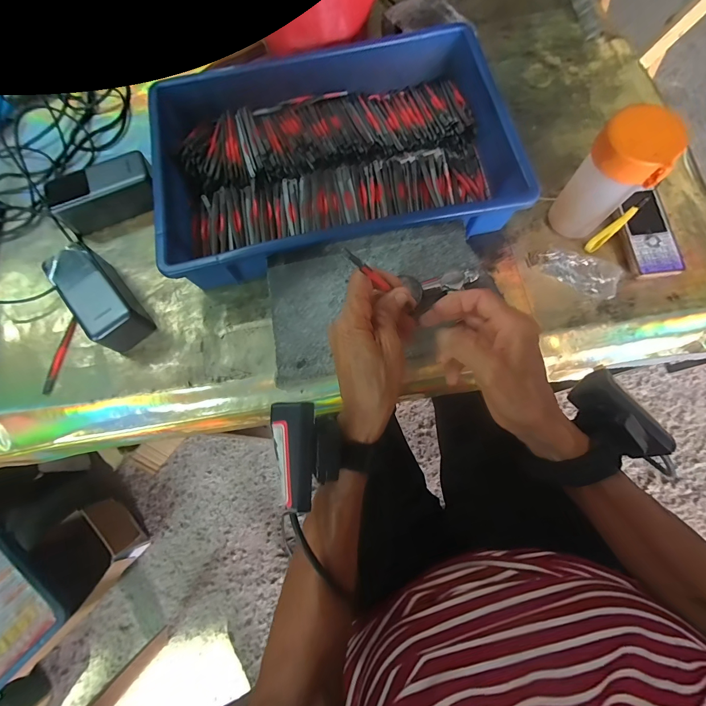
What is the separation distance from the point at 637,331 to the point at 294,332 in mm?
403

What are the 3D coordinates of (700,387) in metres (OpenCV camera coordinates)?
(0.918, 0.091, 0.902)

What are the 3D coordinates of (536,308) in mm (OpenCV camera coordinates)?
(223, -54, 416)

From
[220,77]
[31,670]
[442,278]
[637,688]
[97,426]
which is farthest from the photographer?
[31,670]

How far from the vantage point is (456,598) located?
28.0 centimetres

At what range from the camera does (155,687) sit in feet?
2.47

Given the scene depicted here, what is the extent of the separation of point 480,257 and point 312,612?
0.41 meters

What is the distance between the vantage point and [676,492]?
82.9 cm

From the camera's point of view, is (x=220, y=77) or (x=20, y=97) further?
(x=20, y=97)

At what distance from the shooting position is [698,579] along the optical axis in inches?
9.08

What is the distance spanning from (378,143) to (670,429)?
101.3 centimetres

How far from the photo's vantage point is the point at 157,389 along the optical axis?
0.41 metres

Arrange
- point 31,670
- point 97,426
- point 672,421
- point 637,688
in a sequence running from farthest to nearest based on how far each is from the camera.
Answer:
point 672,421, point 31,670, point 97,426, point 637,688

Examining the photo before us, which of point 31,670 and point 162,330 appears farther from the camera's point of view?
point 31,670

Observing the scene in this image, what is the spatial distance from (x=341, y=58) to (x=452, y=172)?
208 mm

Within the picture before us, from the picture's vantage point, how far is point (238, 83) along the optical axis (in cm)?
45.5

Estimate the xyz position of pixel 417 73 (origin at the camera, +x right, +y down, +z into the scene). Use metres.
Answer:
(0.091, -0.395, 0.483)

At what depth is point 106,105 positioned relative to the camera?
522 millimetres

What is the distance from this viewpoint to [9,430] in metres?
0.40

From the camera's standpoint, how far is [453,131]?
0.46 metres

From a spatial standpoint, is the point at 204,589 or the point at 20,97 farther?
the point at 204,589

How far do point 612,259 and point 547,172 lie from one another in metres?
0.15

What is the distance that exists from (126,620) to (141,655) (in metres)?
0.15
